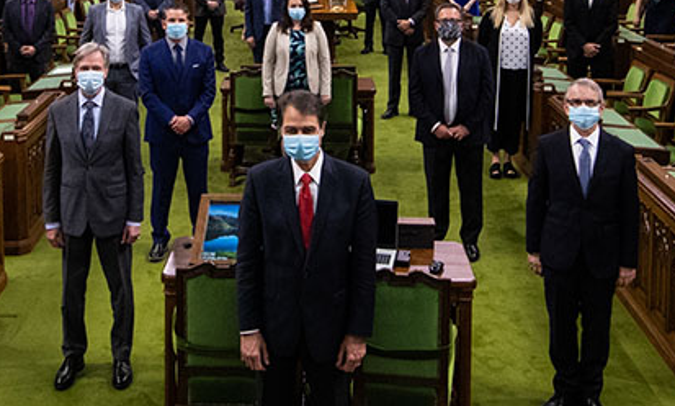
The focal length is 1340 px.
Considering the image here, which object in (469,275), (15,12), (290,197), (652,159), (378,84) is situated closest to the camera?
(290,197)

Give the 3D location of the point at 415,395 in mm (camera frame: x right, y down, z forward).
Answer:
(308, 756, 5316)

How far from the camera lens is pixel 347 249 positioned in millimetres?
4477

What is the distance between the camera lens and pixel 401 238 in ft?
18.0

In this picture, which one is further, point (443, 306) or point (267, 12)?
point (267, 12)

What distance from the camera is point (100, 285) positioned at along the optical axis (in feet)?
25.6

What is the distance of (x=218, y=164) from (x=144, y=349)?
431 centimetres

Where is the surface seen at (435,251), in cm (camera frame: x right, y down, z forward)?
(42, 20, 573)

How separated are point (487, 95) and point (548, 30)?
5809 mm

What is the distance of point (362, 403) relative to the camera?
526 centimetres

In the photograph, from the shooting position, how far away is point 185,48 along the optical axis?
314 inches

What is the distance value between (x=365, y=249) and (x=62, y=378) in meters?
2.33

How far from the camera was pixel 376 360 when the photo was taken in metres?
5.27

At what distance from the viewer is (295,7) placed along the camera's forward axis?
915 centimetres

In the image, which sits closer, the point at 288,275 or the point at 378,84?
the point at 288,275

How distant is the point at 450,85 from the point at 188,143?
5.23 feet

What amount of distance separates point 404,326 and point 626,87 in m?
5.96

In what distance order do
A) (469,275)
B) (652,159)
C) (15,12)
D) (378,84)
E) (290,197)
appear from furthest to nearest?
(378,84), (15,12), (652,159), (469,275), (290,197)

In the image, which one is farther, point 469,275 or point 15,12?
point 15,12

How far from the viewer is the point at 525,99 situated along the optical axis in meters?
9.91

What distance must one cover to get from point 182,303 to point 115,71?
4.61 metres

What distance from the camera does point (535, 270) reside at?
577cm

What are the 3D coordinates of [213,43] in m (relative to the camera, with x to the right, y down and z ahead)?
(-1.54, -1.98, 16.56)
